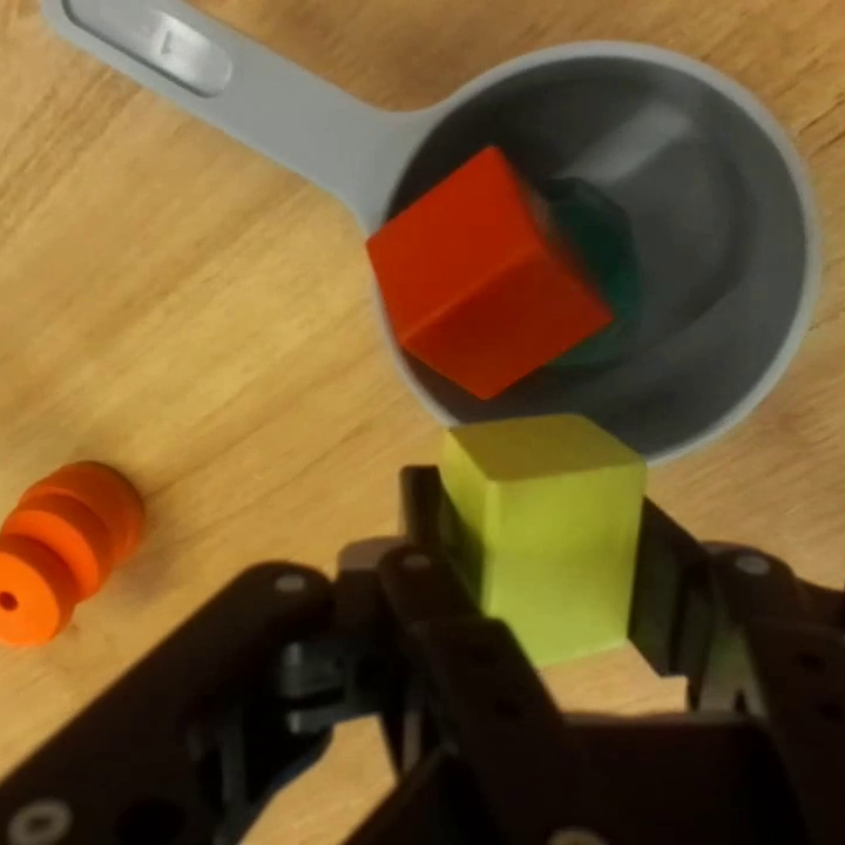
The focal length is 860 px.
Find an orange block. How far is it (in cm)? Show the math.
Location: (479, 275)
Edge pixels: (418, 199), (533, 371)
Size in pixels = √((533 - 418)² + (371 - 199)²) = 207 px
Actual size ≈ 4.1 cm
Depth = focal length · actual size / size in pixels = 860 · 4.1 / 207 = 17.0 cm
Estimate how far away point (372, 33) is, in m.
0.219
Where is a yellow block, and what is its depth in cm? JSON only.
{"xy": [562, 552], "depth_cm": 14.2}
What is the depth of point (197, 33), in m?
0.175
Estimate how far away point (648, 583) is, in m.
0.137
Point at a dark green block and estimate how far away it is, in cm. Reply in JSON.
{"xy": [603, 251], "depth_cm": 19.9}
